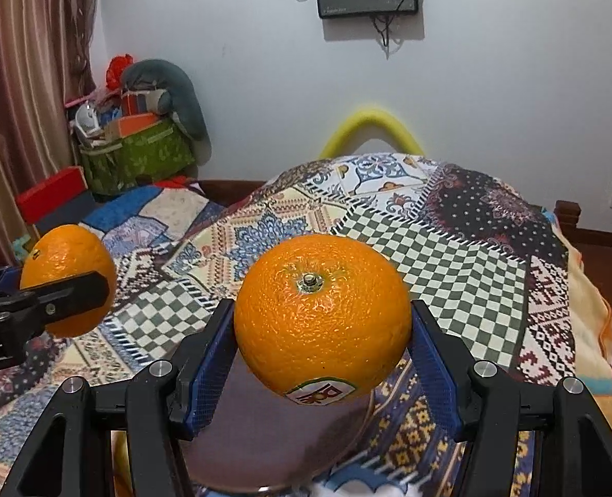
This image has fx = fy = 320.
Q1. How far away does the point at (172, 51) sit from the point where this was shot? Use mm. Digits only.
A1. 1367

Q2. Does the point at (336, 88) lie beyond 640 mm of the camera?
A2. Yes.

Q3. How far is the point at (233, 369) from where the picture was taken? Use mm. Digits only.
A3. 274

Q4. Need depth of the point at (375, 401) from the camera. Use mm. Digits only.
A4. 234

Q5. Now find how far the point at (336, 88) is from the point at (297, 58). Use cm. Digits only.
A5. 22.2

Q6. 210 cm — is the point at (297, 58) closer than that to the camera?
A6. Yes.

